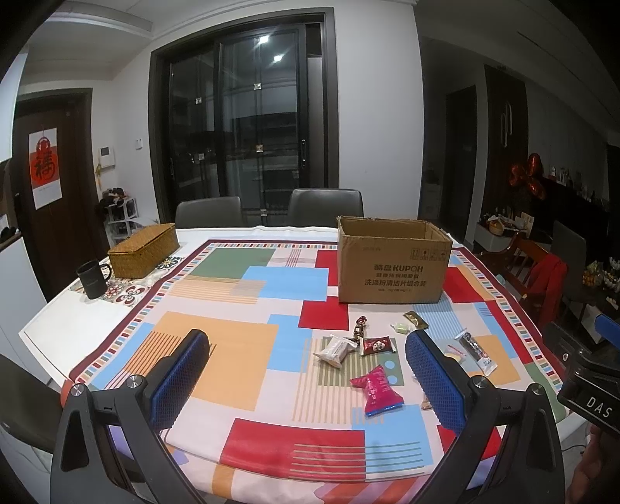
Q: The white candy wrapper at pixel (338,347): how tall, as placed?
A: 2.5 centimetres
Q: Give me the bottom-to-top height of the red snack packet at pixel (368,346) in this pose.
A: 1.8 centimetres
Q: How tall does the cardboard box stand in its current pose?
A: 15.2 centimetres
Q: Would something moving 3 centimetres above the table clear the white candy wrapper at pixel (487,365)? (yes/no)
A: yes
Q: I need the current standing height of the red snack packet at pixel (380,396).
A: 2.9 centimetres
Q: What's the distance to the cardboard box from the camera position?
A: 44.4 centimetres
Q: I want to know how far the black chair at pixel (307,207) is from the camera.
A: 118.4 centimetres
